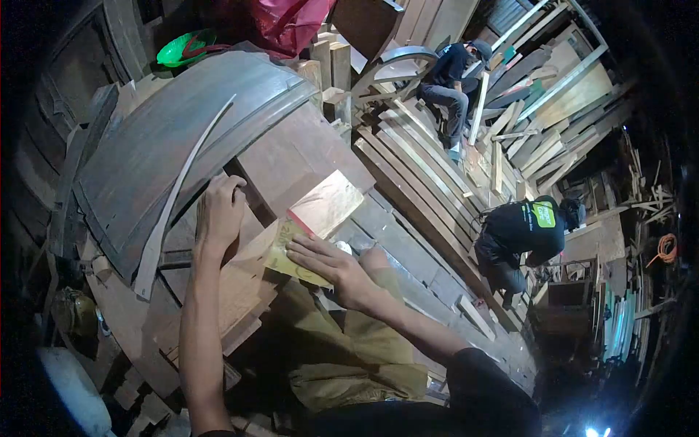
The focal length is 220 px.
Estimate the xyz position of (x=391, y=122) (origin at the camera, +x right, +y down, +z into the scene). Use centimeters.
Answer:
(22.8, -58.1, 128.6)

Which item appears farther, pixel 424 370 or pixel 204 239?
pixel 424 370

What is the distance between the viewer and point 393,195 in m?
1.235

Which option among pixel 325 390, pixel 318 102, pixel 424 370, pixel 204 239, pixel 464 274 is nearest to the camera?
pixel 204 239

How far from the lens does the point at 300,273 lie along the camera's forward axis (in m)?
0.301

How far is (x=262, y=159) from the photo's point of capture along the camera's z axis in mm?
399

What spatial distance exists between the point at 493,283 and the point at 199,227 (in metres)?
1.699

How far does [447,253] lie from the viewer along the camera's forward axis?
1.297 m

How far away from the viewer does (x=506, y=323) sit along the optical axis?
4.741ft

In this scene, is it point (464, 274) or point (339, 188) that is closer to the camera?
point (339, 188)

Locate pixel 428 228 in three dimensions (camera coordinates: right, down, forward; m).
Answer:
(0.433, 0.068, 1.265)

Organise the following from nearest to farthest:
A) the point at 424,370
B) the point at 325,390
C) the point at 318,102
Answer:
the point at 325,390 → the point at 424,370 → the point at 318,102

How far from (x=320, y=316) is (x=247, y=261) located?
0.318 meters

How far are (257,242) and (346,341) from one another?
1.052 feet

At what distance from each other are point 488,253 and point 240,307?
1451 mm

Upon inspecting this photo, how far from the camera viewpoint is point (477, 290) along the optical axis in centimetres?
135.2

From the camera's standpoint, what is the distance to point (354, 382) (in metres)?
0.393

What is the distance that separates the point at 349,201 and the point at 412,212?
0.908 m

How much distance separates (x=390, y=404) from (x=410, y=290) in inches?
30.83

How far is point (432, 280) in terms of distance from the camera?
1.294 m

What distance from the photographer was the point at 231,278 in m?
0.290

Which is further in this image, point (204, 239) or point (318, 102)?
point (318, 102)

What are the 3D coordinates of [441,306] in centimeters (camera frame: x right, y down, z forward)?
(53.6, 55.3, 123.2)
